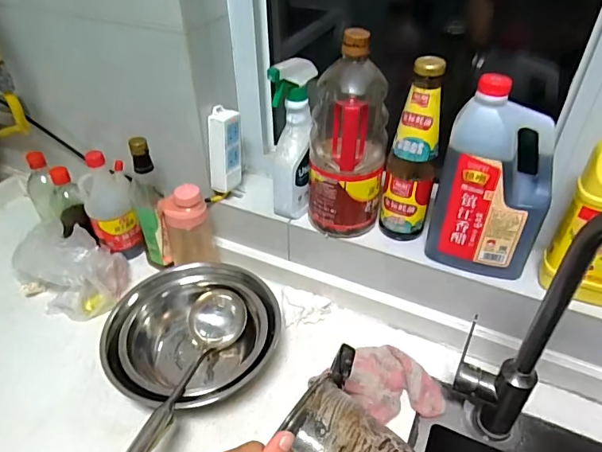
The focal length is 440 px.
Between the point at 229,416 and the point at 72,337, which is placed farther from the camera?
the point at 72,337

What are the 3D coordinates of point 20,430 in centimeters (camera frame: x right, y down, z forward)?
(-37.6, 27.3, 59.4)

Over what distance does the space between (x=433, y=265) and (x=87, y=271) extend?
0.53 m

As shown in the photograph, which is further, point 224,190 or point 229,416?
point 224,190

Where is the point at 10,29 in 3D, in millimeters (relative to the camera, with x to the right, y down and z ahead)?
(-490, -331, 749)

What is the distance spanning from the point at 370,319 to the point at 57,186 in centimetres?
58.5

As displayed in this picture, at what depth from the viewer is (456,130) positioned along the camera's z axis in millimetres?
547

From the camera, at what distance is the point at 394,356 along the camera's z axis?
0.64m

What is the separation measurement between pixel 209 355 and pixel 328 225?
0.27m

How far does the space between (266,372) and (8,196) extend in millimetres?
710

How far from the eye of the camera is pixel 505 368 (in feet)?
1.74

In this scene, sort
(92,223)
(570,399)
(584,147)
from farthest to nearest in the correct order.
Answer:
(92,223), (570,399), (584,147)

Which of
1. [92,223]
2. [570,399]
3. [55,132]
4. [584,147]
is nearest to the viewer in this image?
[584,147]

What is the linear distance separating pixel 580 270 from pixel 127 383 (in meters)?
0.54

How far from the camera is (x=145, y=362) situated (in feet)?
2.07

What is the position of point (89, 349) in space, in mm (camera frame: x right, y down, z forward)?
(-320, 187, 672)

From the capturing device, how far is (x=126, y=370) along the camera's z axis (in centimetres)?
60.2

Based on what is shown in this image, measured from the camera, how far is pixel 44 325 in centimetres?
70.8

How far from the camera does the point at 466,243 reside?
60.1 cm

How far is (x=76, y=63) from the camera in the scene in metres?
0.81

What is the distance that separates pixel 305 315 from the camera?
72.0cm

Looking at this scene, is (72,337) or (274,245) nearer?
(72,337)

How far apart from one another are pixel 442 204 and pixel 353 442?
0.35 metres
